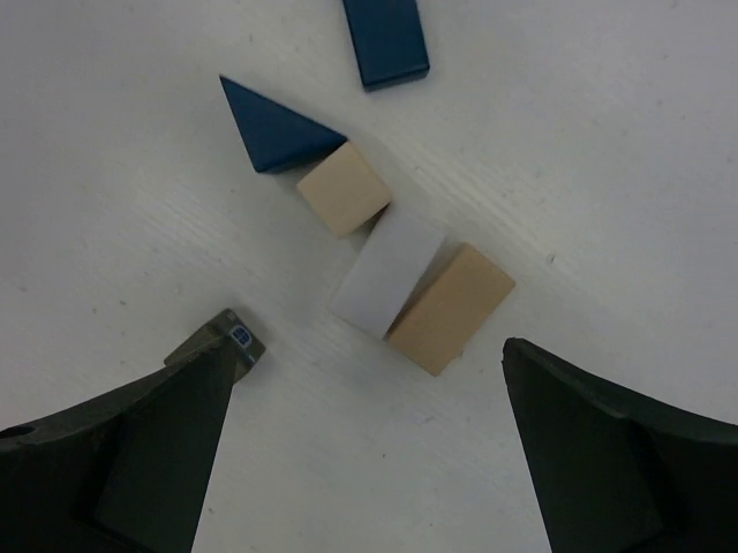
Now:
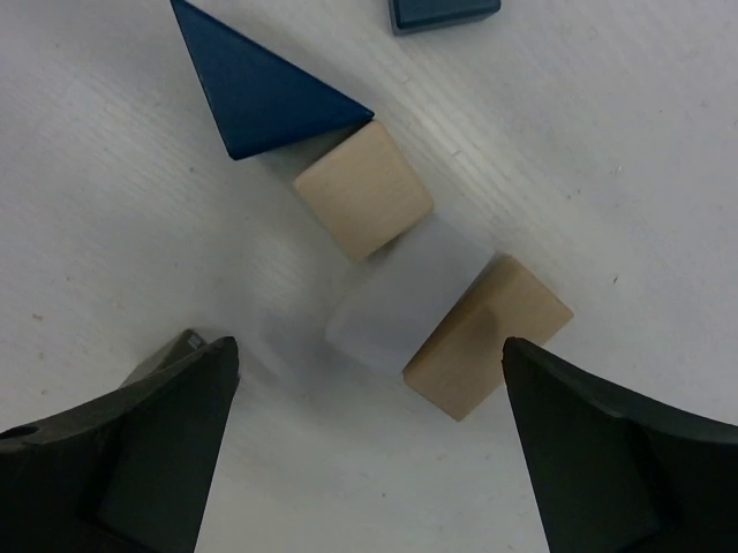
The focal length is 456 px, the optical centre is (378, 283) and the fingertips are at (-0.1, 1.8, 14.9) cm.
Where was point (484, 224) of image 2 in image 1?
[442, 218]
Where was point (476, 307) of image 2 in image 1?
[438, 279]
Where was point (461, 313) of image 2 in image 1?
[427, 285]
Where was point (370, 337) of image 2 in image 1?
[359, 307]
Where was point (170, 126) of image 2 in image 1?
[217, 163]
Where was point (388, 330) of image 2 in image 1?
[373, 301]
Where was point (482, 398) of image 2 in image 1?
[452, 355]
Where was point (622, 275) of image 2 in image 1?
[557, 255]
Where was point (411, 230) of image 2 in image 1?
[380, 218]
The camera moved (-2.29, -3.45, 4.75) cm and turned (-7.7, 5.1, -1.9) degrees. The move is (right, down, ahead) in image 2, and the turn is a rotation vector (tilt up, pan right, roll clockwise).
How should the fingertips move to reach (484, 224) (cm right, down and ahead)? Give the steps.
Match in image 1: (442, 218)
Lens distortion: small
Without the rotation = (442, 218) rotated by (7.7, -5.1, 1.9) degrees = (405, 156)
Disparity in x = 405 - 484 = -79 px
Pixels from centre = 405 - 378 = 27 px
Depth = (focal length * move right - pixels from centre * move ahead) / disparity = (456 * (-2.29) - 27 * 4.75) / (-79) = (-1044.24 - 128.25) / (-79) = -1172.49 / (-79) = 14.8 cm
Right of the camera = (x - centre x) * depth / focal length = (484 - 378) * 14.8 / 456 = 3.4 cm
Down from the camera = (y - centre y) * depth / focal length = (224 - 283) * 14.8 / 456 = -1.9 cm
Offset = (right, down, depth) - fingertips = (3.4, -1.9, 14.8) - (-0.1, 1.8, 14.9) = (3.5, -3.7, -0.1) cm
Would closing now pinch that exact spot? no
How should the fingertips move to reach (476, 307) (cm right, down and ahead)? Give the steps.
Match in image 1: (438, 279)
Lens distortion: small
Without the rotation = (438, 279) rotated by (7.7, -5.1, 1.9) degrees = (399, 219)
Disparity in y = 219 - 307 = -88 px
Pixels from centre = 219 - 283 = -64 px
Depth = (focal length * move down - pixels from centre * move ahead) / disparity = (456 * (-3.45) - (-64) * 4.75) / (-88) = (-1573.2 - (-304)) / (-88) = -1269.2 / (-88) = 14.4 cm
Right of the camera = (x - centre x) * depth / focal length = (476 - 378) * 14.4 / 456 = 3.1 cm
Down from the camera = (y - centre y) * depth / focal length = (307 - 283) * 14.4 / 456 = 0.8 cm
Offset = (right, down, depth) - fingertips = (3.1, 0.8, 14.4) - (-0.1, 1.8, 14.9) = (3.2, -1.0, -0.5) cm
Would closing now pinch that exact spot? maybe
